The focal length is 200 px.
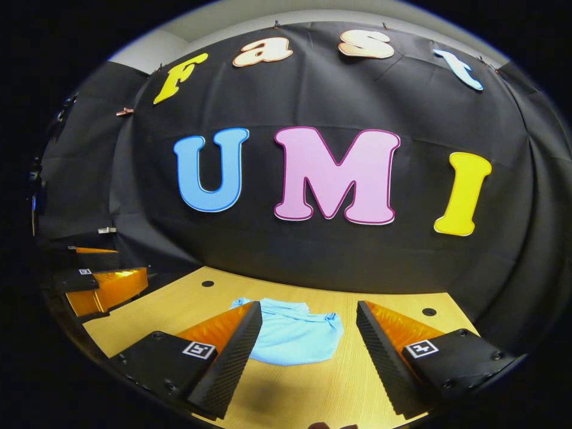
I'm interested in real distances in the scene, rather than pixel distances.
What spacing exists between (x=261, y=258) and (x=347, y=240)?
32.1 centimetres

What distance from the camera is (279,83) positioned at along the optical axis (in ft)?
1.603

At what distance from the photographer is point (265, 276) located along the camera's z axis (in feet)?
2.351

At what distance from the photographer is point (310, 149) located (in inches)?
19.94

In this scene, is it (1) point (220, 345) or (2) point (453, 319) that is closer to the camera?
(1) point (220, 345)

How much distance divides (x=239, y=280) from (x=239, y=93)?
2.679ft

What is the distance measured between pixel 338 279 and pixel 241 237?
388 mm

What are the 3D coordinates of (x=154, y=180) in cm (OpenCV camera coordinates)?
(-58.1, -16.8, 67.9)

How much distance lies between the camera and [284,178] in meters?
0.548

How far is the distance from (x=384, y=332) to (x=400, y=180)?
50.0 centimetres

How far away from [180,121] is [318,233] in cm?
72.1

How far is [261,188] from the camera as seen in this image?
0.582 meters

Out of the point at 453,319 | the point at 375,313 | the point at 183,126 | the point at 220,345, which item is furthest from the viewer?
the point at 183,126

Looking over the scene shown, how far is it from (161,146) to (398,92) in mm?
889

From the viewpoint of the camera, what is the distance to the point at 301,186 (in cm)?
54.0

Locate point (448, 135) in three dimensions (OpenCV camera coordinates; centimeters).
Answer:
(47.4, -28.0, 36.7)

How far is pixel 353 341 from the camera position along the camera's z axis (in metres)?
0.370

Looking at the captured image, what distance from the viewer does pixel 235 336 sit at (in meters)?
0.086

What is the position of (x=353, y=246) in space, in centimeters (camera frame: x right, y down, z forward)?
(20.9, 11.4, 56.3)

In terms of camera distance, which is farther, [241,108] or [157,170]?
[157,170]

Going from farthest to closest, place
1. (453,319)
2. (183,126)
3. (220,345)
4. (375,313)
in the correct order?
(183,126) → (453,319) → (375,313) → (220,345)

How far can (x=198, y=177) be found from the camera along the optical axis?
0.630 meters

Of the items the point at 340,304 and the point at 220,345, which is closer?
the point at 220,345
